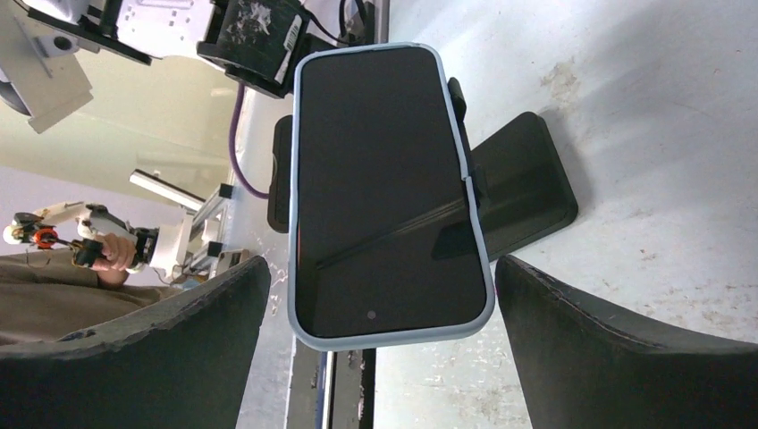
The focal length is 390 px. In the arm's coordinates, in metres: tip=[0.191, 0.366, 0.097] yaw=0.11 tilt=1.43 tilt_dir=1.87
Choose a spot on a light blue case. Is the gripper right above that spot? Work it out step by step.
Light blue case: at (449, 332)
Going straight down, the gripper lands at: (380, 261)
Offset right in the picture ≈ 0.018 m
Offset up in the picture ≈ -0.028 m
Picture right, in the arm's axes = (cos(yaw), sin(yaw)) = (cos(0.11), sin(0.11)) = (0.994, 0.110)
Picture up, in the arm's axes = (-sin(yaw), cos(yaw)) = (-0.110, 0.994)
Move = offset right × picture right + offset up × picture up = 0.018 × (0.994, 0.110) + (-0.028) × (-0.110, 0.994) = (0.021, -0.026) m
Goal = tip + move = (0.191, 0.366) + (0.021, -0.026) = (0.212, 0.340) m
Length of the move = √(0.021² + (-0.026)²) = 0.033 m
Lined up (within 0.02 m)? 0.033 ≥ 0.02, so no
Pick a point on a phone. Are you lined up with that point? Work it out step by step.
Phone: at (391, 276)
Going straight down, the gripper lands at: (380, 261)
Offset right in the picture ≈ 0.007 m
Offset up in the picture ≈ -0.008 m
Picture right, in the arm's axes = (cos(yaw), sin(yaw)) = (cos(0.11), sin(0.11)) = (0.994, 0.110)
Picture up, in the arm's axes = (-sin(yaw), cos(yaw)) = (-0.110, 0.994)
Move = offset right × picture right + offset up × picture up = 0.007 × (0.994, 0.110) + (-0.008) × (-0.110, 0.994) = (0.008, -0.007) m
Goal = tip + move = (0.191, 0.366) + (0.008, -0.007) = (0.199, 0.359) m
Length of the move = √(0.008² + (-0.007)²) = 0.011 m
Lined up (within 0.02 m)? 0.011 < 0.02, so yes
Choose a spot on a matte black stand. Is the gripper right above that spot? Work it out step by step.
Matte black stand: at (527, 201)
Going straight down, the gripper lands at: (380, 261)
Offset right in the picture ≈ 0.018 m
Offset up in the picture ≈ 0.044 m
Picture right, in the arm's axes = (cos(yaw), sin(yaw)) = (cos(0.11), sin(0.11)) = (0.994, 0.110)
Picture up, in the arm's axes = (-sin(yaw), cos(yaw)) = (-0.110, 0.994)
Move = offset right × picture right + offset up × picture up = 0.018 × (0.994, 0.110) + 0.044 × (-0.110, 0.994) = (0.013, 0.046) m
Goal = tip + move = (0.191, 0.366) + (0.013, 0.046) = (0.204, 0.412) m
Length of the move = √(0.013² + 0.046²) = 0.048 m
Lined up (within 0.02 m)? 0.048 ≥ 0.02, so no
